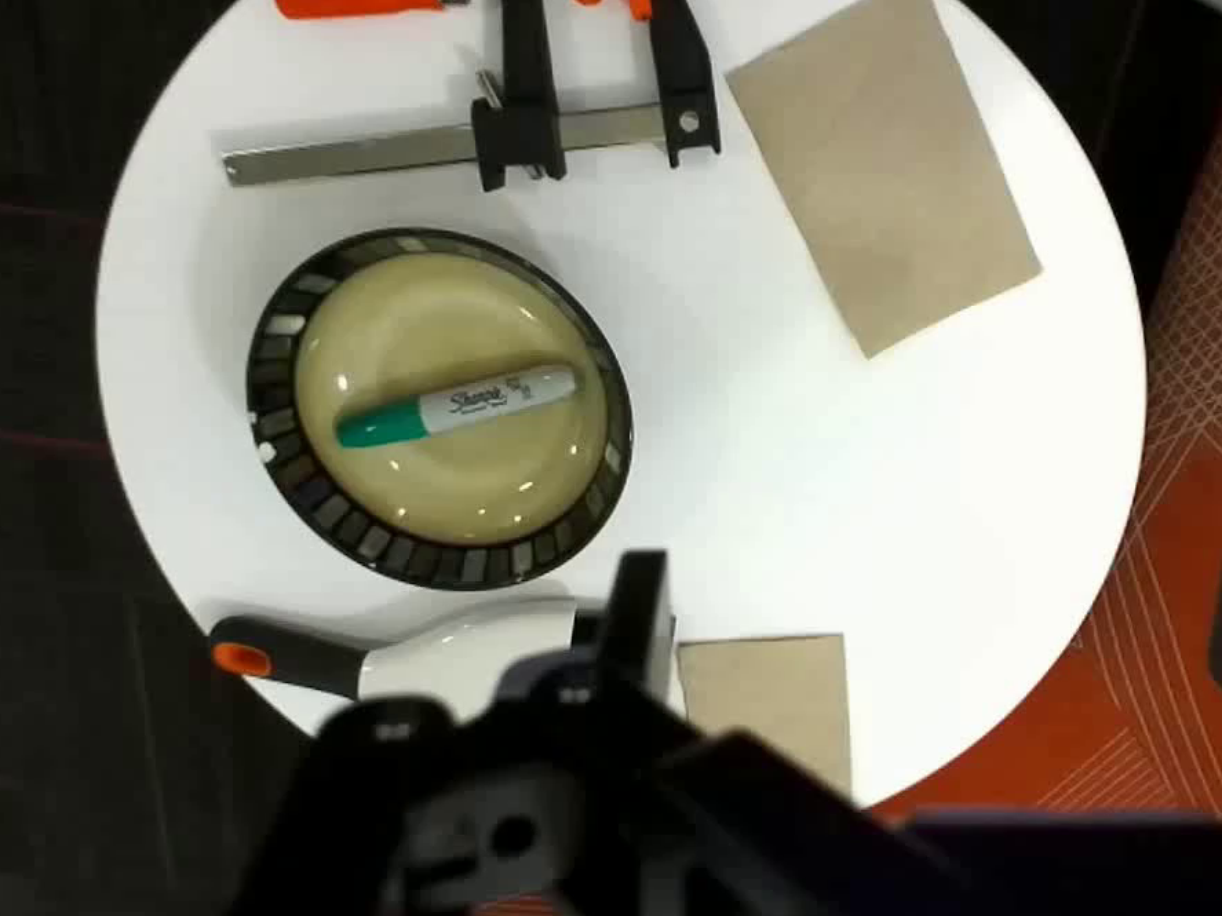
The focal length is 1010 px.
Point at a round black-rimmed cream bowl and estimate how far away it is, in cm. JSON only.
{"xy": [471, 485], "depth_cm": 59.3}
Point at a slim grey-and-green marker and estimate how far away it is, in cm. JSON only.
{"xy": [456, 407], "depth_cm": 55.4}
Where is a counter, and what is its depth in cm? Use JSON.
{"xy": [823, 485], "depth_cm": 61.0}
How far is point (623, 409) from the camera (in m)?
0.53
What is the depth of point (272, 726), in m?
1.59
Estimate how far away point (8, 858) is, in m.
1.72
